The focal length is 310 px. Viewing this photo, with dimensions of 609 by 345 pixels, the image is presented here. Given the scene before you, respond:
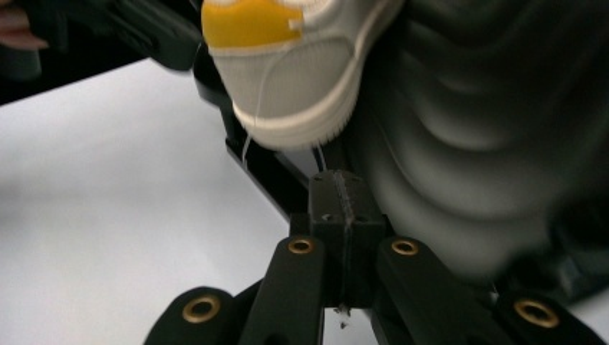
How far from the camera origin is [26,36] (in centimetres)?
18.3

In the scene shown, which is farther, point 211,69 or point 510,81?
point 211,69

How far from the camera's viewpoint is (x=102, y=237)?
0.844 ft

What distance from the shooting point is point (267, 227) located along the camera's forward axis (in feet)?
0.833

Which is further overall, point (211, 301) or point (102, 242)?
point (102, 242)

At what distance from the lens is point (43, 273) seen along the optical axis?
0.779 feet

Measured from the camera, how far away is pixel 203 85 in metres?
0.211

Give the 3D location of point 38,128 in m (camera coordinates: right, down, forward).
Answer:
(-0.312, -0.051, 0.364)

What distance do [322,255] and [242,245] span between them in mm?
190

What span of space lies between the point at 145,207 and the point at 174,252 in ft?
0.194

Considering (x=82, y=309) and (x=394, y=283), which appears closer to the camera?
(x=394, y=283)

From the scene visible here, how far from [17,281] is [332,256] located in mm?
279

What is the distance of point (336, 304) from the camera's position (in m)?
0.079

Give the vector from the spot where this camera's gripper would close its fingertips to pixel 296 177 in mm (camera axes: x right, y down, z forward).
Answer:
(-15, -2, 166)

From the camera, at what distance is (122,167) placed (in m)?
0.313

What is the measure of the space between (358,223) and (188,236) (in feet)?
0.694

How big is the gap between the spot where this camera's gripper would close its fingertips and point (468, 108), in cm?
8.3

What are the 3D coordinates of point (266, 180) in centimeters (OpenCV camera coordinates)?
(-3.3, 0.7, 27.5)

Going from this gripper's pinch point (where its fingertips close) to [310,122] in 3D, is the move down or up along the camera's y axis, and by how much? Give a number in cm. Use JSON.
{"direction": "up", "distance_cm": 3.0}

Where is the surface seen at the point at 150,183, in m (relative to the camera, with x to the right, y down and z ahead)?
(-0.146, 0.011, 0.296)

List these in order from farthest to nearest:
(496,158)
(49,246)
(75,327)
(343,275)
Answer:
(49,246), (75,327), (496,158), (343,275)

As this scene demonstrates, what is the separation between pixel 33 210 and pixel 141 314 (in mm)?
161

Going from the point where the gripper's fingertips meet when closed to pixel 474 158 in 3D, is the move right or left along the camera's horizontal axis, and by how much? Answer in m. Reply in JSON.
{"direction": "right", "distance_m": 0.065}

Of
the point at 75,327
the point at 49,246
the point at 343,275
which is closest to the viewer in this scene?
the point at 343,275

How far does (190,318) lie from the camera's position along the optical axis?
0.169ft

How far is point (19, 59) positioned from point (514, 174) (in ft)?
0.951

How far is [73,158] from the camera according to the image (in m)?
0.326
